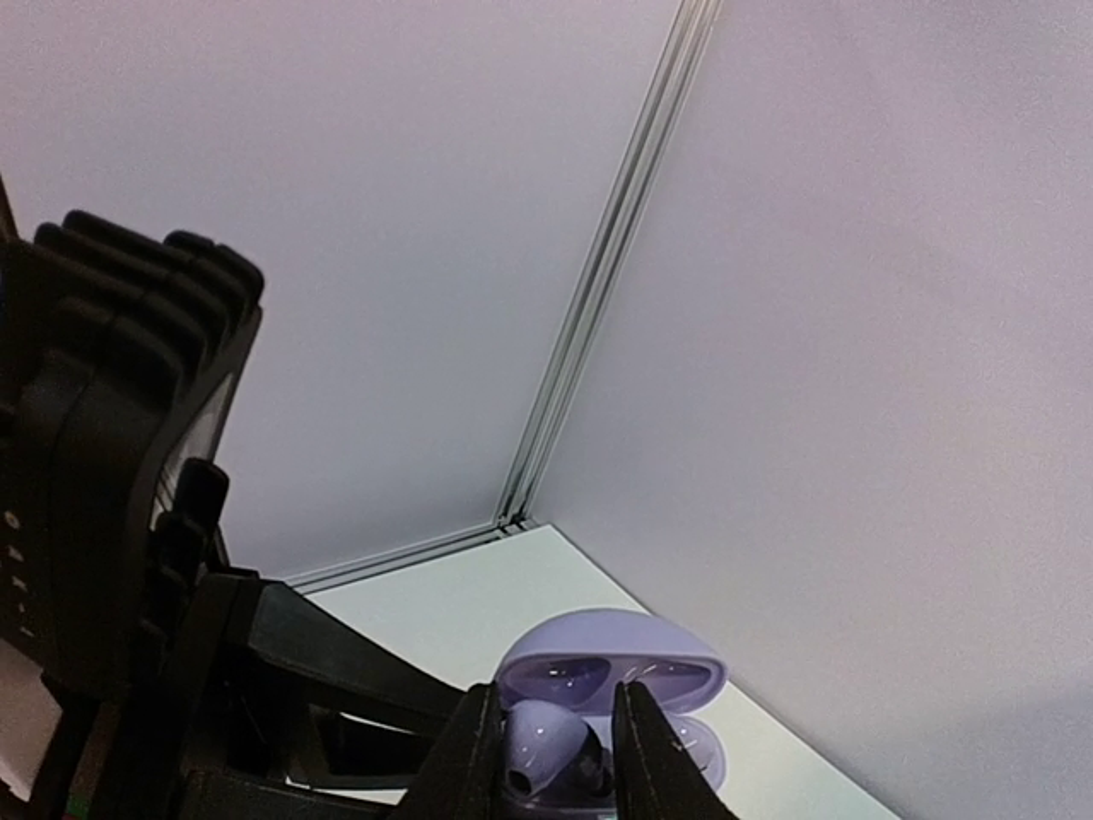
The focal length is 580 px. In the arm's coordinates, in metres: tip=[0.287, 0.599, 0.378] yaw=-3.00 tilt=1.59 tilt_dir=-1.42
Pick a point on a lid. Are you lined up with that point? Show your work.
Lid: pixel (571, 661)
Going straight down, the gripper lands at: (555, 709)
Gap right in the picture: about 0.003 m
Gap up in the picture: about 0.013 m
Picture right, in the arm's axes = (cos(yaw), sin(yaw)) = (cos(-3.00), sin(-3.00)) = (-0.990, -0.141)
Picture up, in the arm's axes = (-sin(yaw), cos(yaw)) = (0.141, -0.990)
Move = gap right * picture right + gap up * picture up = 0.003 * (-0.990, -0.141) + 0.013 * (0.141, -0.990) = (-0.001, -0.013) m
New position = tip + move = (0.287, 0.599) + (-0.001, -0.013) = (0.286, 0.586) m
Length of the move = sqrt((-0.001)^2 + (-0.013)^2) = 0.013 m
Lined up (within 0.02 m)? 0.013 < 0.02, so yes
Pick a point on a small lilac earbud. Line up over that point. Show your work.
Small lilac earbud: pixel (552, 747)
Going straight down, the gripper lands at: (555, 709)
Gap right in the picture: about -0.001 m
Gap up in the picture: about -0.008 m
Picture right, in the arm's axes = (cos(yaw), sin(yaw)) = (cos(-3.00), sin(-3.00)) = (-0.990, -0.141)
Picture up, in the arm's axes = (-sin(yaw), cos(yaw)) = (0.141, -0.990)
Move = gap right * picture right + gap up * picture up = -0.001 * (-0.990, -0.141) + (-0.008) * (0.141, -0.990) = (0.000, 0.008) m
New position = tip + move = (0.287, 0.599) + (0.000, 0.008) = (0.287, 0.607) m
Length of the move = sqrt(0.000^2 + 0.008^2) = 0.008 m
Lined up before the move (within 0.02 m)? 0.008 < 0.02, so yes
